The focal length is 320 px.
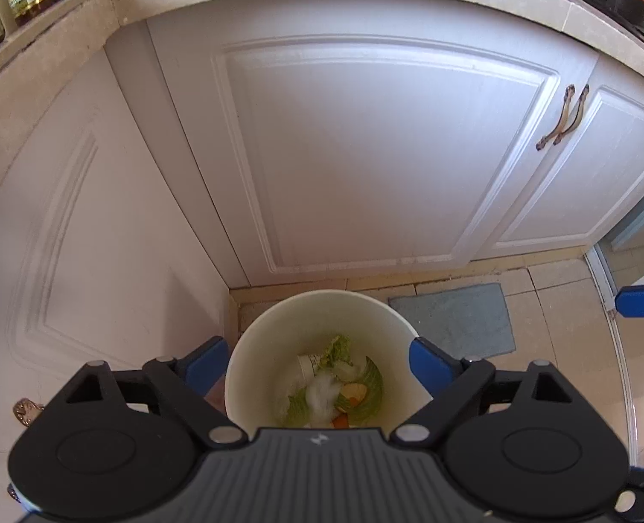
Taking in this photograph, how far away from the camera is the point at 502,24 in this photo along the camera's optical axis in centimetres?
24.4

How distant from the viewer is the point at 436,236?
0.673m

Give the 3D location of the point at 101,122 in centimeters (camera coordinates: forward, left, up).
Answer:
(25.3, 23.2, 14.8)

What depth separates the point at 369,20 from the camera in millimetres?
257

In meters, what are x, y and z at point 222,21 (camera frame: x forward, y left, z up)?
(0.243, 0.099, 0.242)

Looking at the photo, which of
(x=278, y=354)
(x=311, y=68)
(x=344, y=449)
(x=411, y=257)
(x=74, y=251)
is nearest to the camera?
(x=344, y=449)

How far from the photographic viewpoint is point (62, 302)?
190 mm

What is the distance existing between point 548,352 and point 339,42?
1026 mm

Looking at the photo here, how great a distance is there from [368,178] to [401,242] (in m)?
0.235

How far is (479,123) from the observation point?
390 mm

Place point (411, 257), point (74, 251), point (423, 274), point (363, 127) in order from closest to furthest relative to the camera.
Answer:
point (74, 251)
point (363, 127)
point (411, 257)
point (423, 274)

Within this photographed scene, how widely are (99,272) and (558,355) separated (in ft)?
3.824

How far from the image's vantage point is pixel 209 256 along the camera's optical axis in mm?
649

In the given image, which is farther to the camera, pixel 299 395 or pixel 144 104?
pixel 299 395

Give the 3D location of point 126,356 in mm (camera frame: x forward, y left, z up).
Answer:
(279, 205, -99)

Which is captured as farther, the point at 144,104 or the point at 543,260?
the point at 543,260

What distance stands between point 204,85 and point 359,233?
416 mm

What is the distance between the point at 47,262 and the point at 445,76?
17.77 inches

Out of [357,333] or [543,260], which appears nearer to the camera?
[357,333]

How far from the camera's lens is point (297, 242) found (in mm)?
643

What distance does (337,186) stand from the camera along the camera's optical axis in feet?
1.652

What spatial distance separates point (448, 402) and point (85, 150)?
0.336 m

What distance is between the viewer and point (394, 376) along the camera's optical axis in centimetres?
46.3
